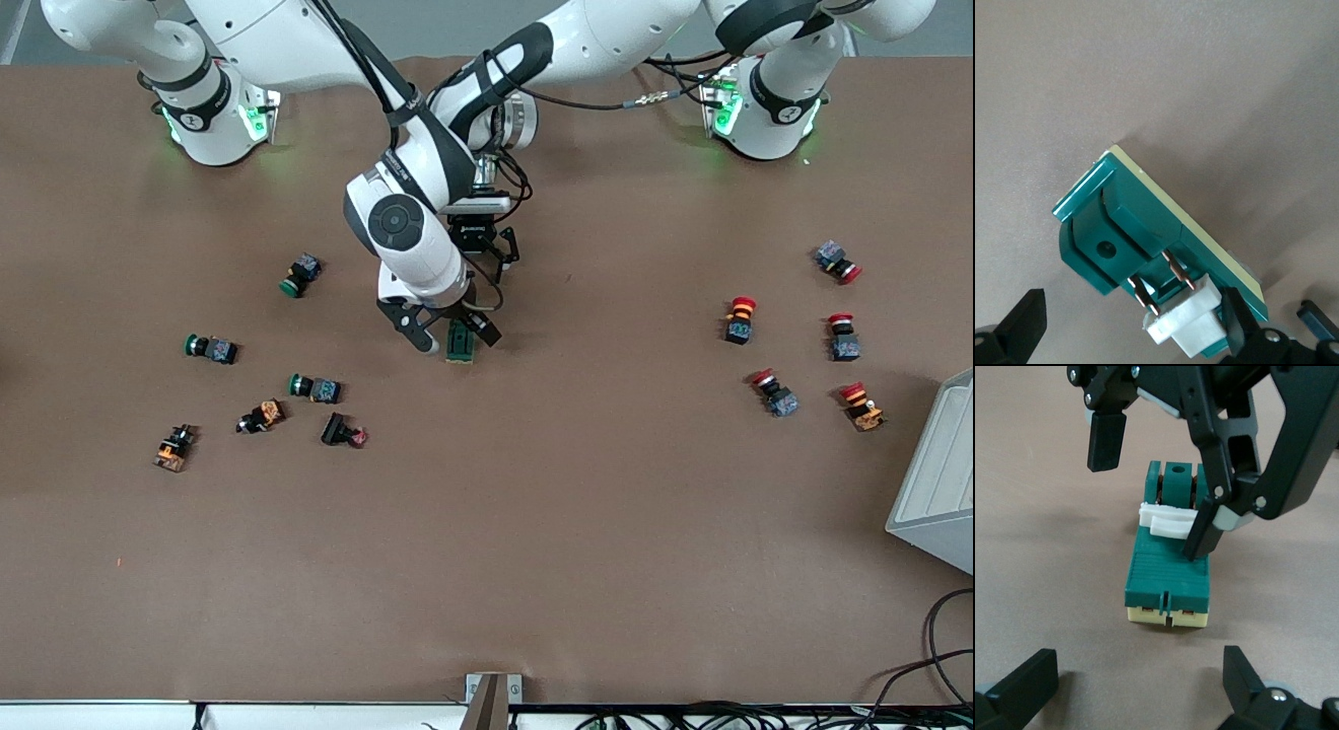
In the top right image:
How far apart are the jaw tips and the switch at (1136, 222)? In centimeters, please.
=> 6.3
